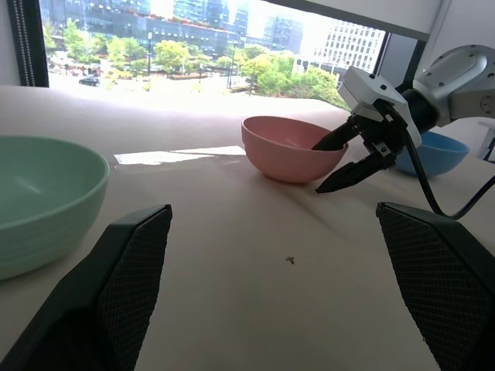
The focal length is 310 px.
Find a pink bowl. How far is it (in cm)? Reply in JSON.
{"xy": [283, 146], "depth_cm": 29.4}
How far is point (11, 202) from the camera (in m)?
0.22
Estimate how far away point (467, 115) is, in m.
0.29
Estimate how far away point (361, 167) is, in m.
0.30
